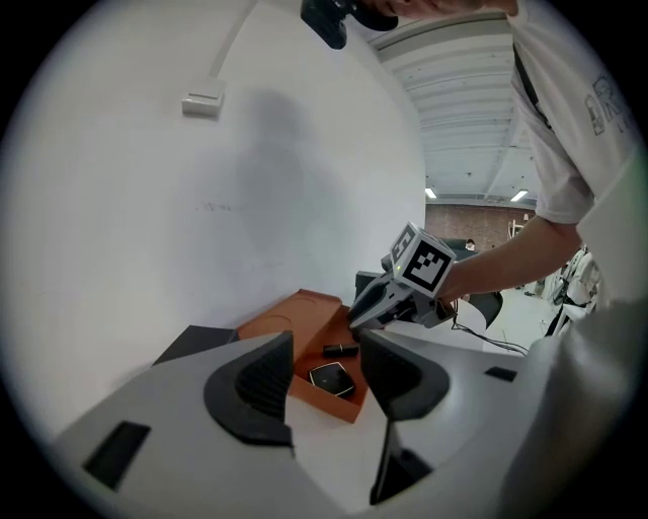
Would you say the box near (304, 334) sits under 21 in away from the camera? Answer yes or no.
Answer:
Yes.
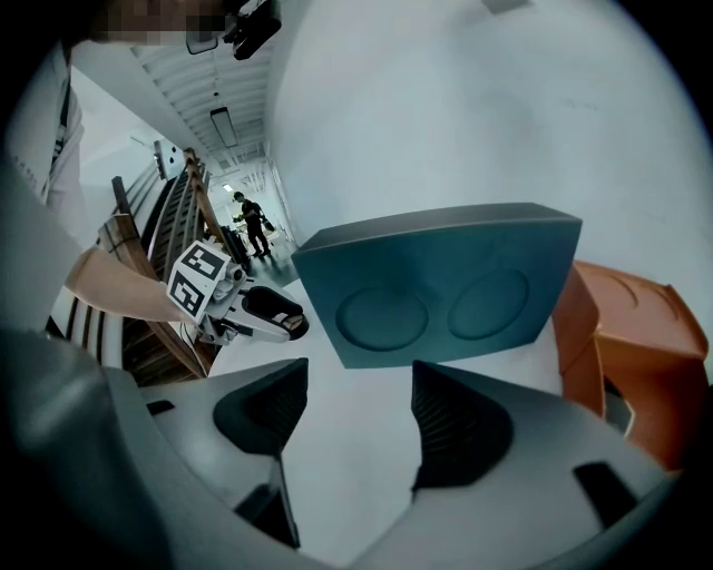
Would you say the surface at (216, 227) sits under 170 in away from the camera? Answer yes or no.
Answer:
Yes.
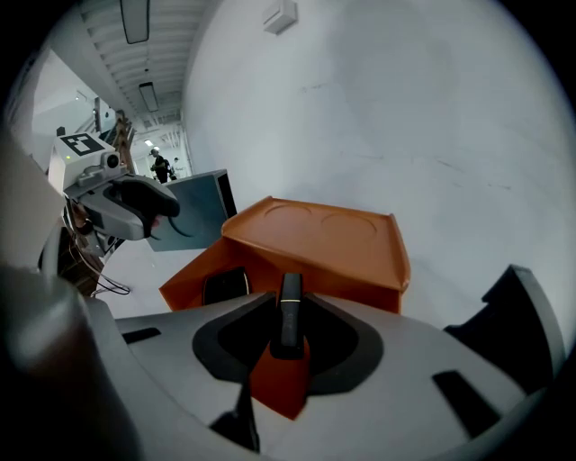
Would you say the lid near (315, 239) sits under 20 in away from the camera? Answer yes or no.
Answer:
Yes.
